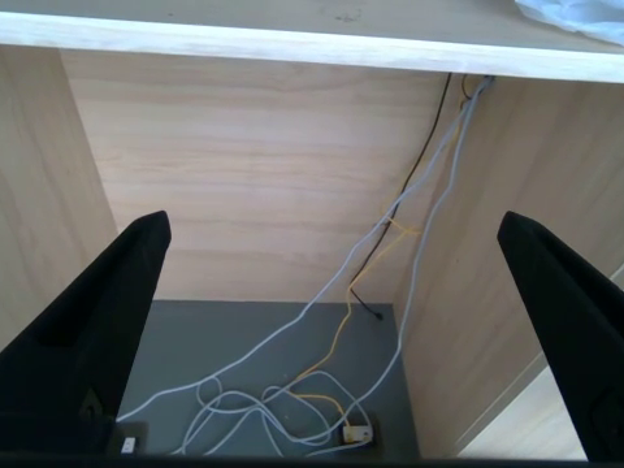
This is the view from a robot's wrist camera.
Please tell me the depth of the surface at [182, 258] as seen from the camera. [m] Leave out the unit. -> 1.104
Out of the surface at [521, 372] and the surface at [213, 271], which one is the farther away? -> surface at [213, 271]
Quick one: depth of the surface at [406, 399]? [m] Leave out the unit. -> 1.097
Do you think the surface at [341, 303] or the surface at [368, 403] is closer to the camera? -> surface at [368, 403]
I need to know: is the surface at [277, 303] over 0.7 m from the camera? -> yep
